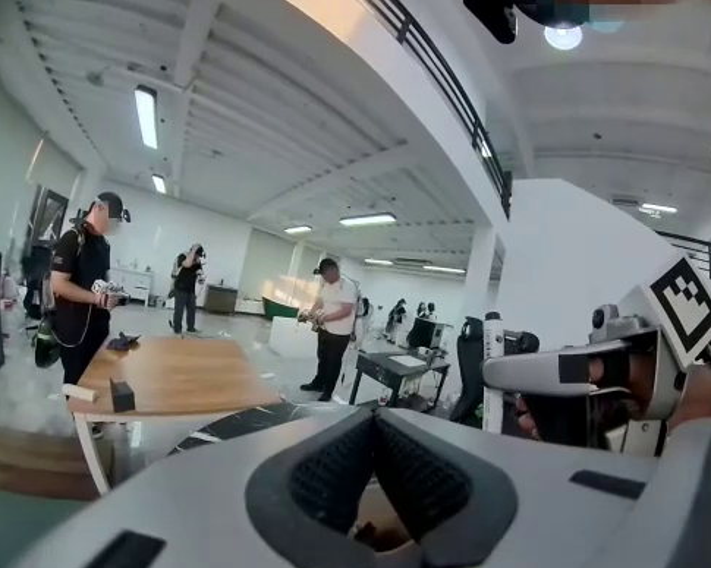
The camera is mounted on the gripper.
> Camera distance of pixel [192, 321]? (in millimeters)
The depth is 3635 mm.
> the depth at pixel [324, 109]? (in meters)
1.742 m from the camera.
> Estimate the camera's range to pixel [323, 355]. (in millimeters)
That's 2612 mm.
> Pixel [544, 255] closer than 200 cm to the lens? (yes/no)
No.
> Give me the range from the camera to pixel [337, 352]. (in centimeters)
The camera is 257.0 cm from pixel [337, 352].
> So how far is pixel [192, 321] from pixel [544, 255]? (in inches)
243.7 in or so.
